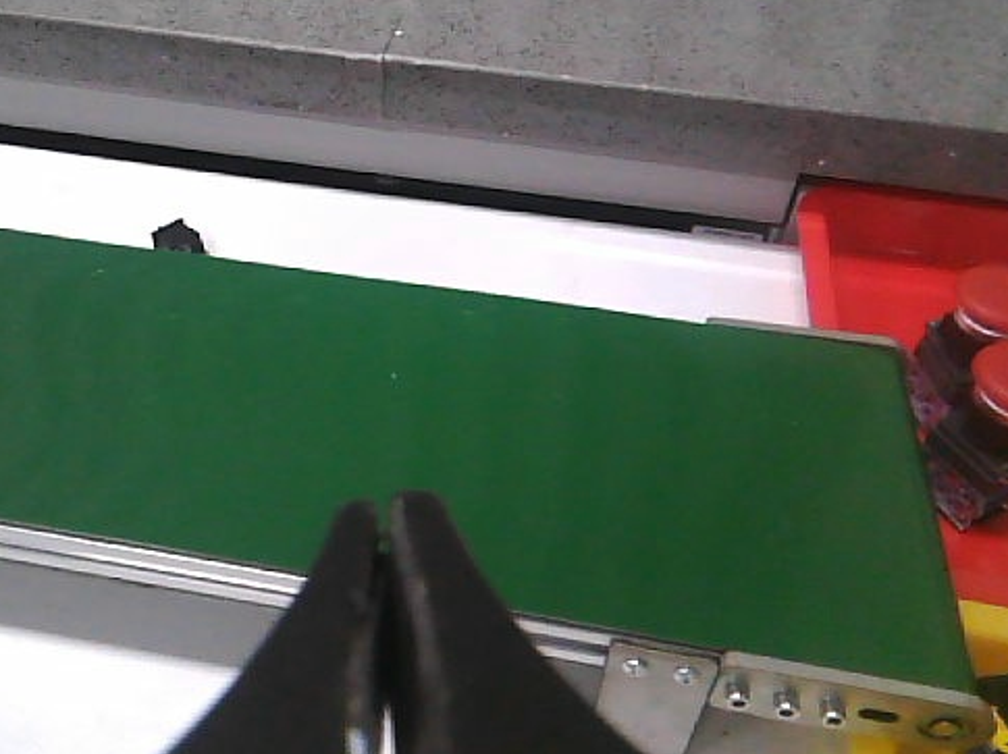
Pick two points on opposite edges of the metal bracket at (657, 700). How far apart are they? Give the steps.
Actual span ≈ 3.1 cm
Edge pixels: (602, 688), (702, 710)
Span in pixels = √((702 - 602)² + (710 - 688)²) = 102 px
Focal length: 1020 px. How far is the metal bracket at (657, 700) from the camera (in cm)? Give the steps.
Depth = focal length · actual span / span in pixels = 1020 · 3.1 / 102 = 31.0 cm
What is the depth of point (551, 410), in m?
0.383
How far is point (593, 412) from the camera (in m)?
0.382
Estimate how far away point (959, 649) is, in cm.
31.4
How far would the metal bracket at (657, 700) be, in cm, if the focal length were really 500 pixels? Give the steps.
Depth = focal length · actual span / span in pixels = 500 · 3.1 / 102 = 15.2 cm
